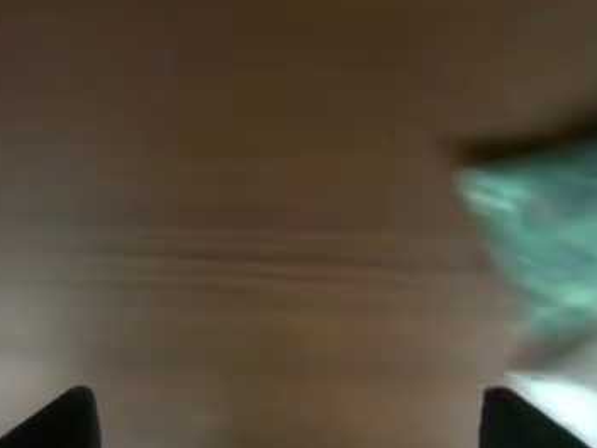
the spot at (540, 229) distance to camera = 24.1 cm
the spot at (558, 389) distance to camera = 27.8 cm
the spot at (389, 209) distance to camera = 27.4 cm
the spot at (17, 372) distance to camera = 35.8 cm
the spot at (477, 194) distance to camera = 26.0 cm
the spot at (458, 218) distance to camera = 26.9 cm
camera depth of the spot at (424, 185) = 26.6 cm
